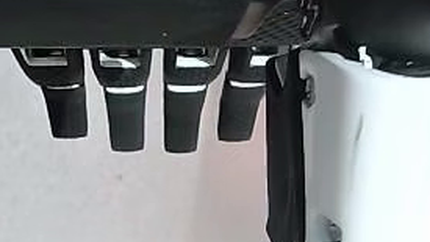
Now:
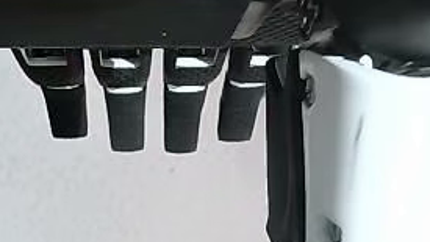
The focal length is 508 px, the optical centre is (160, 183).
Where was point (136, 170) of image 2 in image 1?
out of view
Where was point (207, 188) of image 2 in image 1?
out of view
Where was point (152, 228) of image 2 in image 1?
out of view
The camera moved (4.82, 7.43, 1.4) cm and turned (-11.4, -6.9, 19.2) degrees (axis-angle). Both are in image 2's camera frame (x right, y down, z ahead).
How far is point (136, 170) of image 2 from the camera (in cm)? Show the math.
Same point in image 1: out of view, so can't triangulate
Estimated depth ≈ 81.4 cm
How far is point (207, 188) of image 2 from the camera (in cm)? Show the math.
Same point in image 1: out of view, so can't triangulate
Estimated depth ≈ 90.7 cm
